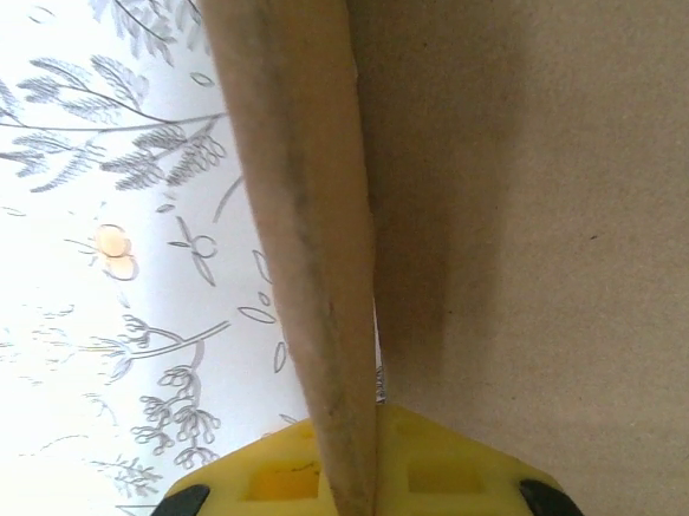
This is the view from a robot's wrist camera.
farther from camera: the point at 170,150 or the point at 215,425? Answer in JSON.
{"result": "point at 215,425"}
checking depth order, the point at 49,223 or the point at 400,497 nearer the camera? Answer in JSON.
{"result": "point at 400,497"}
Compute the depth of the point at 223,304 in camera coordinates. Report lengths in inches. Answer in JSON.
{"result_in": 5.3}
Find the depth of the point at 678,358. Report lengths in inches. Answer in JSON.
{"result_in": 4.4}
Find the depth of the point at 210,247. Report lengths in inches. Answer in JSON.
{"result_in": 5.1}
